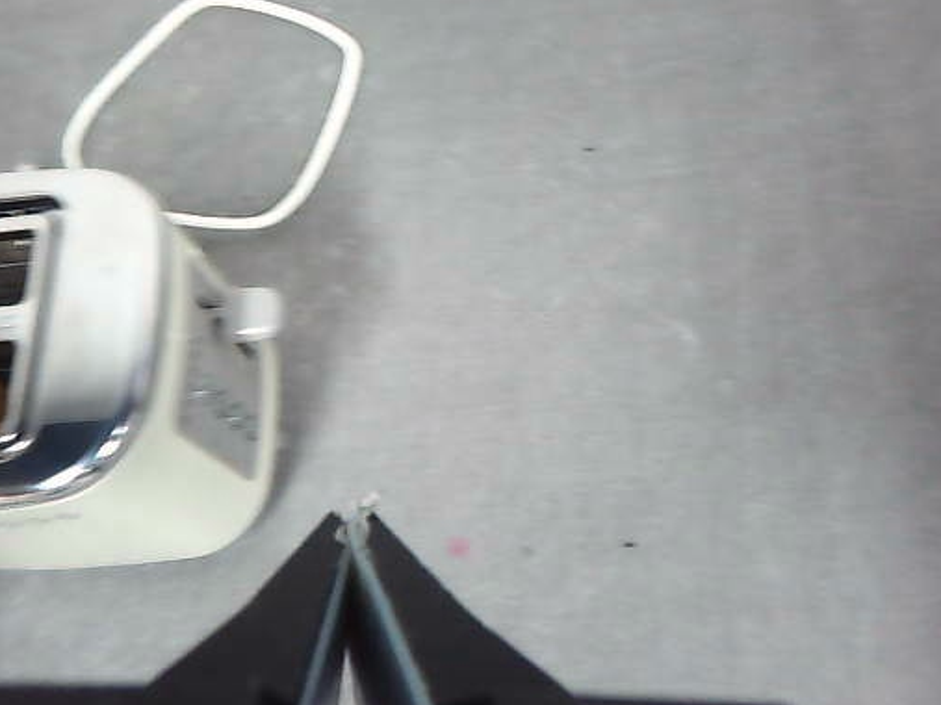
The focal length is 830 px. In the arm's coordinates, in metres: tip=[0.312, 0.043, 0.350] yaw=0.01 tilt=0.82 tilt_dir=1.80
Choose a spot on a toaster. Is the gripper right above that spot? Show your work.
Toaster: at (13, 375)
Going straight down, the gripper lands at: (504, 679)
Gap right in the picture ≈ -0.180 m
Gap up in the picture ≈ 0.105 m
Picture right, in the arm's axes = (cos(yaw), sin(yaw)) = (cos(0.01), sin(0.01)) = (1.000, 0.010)
Picture up, in the arm's axes = (-sin(yaw), cos(yaw)) = (-0.010, 1.000)
Move = gap right · picture right + gap up · picture up = -0.180 · (1.000, 0.010) + 0.105 · (-0.010, 1.000) = (-0.181, 0.103) m
Goal = tip + move = (0.312, 0.043) + (-0.181, 0.103) = (0.131, 0.146) m
Distance to move = √((-0.181)² + 0.103²) = 0.208 m
Lined up (within 0.02 m)? 0.208 ≥ 0.02, so no
